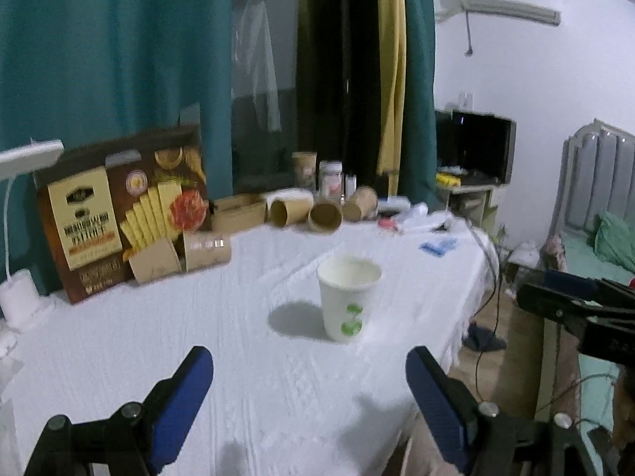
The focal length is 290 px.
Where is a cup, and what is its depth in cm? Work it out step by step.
Location: (344, 275)
Edges: (331, 338), (354, 256)
Span in pixels = √((354 − 331)² + (338 − 256)²) = 85 px
True span ≈ 10.1 cm
Distance from the camera = focal length × true span ÷ span in pixels = 290 × 10.1 ÷ 85 = 34.5 cm
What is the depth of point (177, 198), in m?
0.500
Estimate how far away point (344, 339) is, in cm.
33.1
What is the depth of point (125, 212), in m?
0.427
